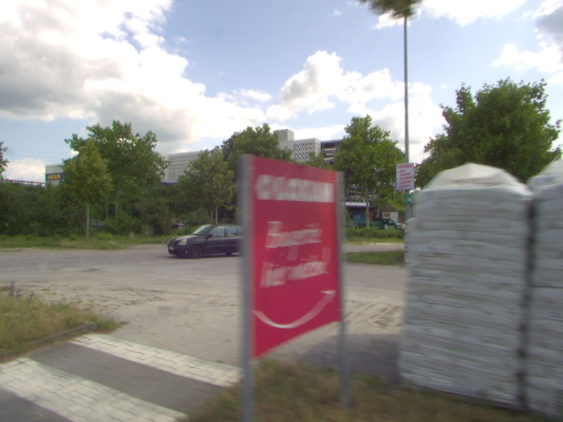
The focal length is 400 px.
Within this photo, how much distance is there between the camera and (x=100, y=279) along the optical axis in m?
9.45

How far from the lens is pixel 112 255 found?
16.7 m

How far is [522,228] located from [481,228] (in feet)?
0.83

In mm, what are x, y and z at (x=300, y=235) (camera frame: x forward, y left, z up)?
(2348, -109, -137)

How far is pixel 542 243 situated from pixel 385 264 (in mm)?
11613

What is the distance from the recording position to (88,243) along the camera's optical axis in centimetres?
2073

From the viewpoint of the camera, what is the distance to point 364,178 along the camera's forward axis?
46.9 m

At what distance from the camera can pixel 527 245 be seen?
2909 mm

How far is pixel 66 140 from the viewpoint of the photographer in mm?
36195

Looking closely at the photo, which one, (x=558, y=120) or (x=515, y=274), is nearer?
(x=515, y=274)

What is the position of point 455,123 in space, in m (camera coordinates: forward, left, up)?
(16.46, -6.93, 3.36)

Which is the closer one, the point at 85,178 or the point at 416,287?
the point at 416,287

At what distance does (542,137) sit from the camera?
1565cm

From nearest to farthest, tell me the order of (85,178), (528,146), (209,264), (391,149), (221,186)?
(209,264), (528,146), (85,178), (221,186), (391,149)

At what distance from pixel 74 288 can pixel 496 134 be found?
1546cm

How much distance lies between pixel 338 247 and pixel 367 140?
50508mm

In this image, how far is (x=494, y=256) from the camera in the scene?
2.96 meters

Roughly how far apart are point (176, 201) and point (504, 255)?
71.2 metres

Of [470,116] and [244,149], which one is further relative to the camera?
[244,149]

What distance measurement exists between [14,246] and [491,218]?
22859mm

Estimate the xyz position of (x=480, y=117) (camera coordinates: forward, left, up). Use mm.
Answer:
(15691, -7539, 3439)

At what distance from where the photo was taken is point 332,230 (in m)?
2.68

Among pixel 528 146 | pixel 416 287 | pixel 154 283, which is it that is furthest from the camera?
pixel 528 146
